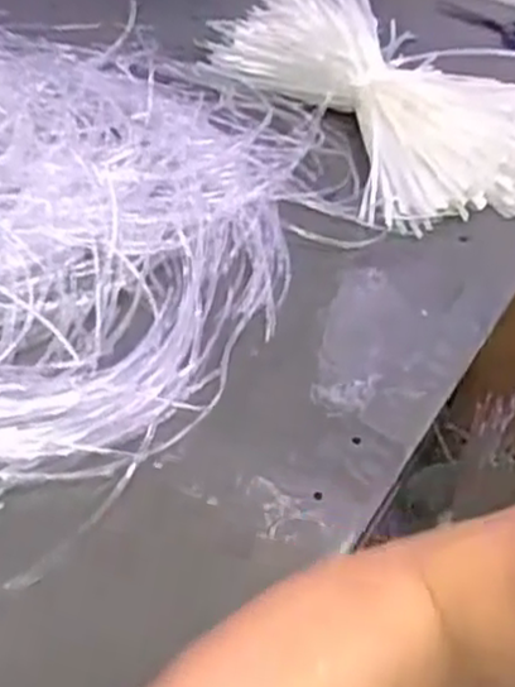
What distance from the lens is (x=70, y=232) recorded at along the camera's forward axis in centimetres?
68.8

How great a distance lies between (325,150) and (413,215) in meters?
0.12

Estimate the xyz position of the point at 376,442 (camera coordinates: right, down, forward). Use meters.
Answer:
(0.088, 0.074, 0.653)

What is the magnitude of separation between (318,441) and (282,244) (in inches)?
8.07

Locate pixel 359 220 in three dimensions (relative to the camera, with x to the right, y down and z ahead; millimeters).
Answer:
(93, -114, 825)

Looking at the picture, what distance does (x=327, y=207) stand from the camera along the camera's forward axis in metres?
0.83

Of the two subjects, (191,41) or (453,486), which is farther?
(453,486)

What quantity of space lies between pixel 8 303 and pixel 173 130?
272 millimetres

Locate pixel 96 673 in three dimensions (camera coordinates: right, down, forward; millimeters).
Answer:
(-94, 193, 493)

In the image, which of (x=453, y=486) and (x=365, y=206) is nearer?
(x=365, y=206)

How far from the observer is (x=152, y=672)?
50.0 centimetres

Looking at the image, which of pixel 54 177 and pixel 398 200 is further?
pixel 398 200

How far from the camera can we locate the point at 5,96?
79.5cm

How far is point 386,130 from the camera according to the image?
875mm

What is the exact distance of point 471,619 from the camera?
31.8 centimetres

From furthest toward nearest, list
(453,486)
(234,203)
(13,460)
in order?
(453,486), (234,203), (13,460)

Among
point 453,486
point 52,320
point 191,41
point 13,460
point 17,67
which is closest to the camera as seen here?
point 13,460

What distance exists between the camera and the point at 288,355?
0.70 metres

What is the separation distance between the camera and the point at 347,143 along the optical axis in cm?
92.0

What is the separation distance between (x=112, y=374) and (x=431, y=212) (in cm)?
35.8

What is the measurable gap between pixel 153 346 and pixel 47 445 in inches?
5.66

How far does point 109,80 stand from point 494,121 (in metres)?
0.37

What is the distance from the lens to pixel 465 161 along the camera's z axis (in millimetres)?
826
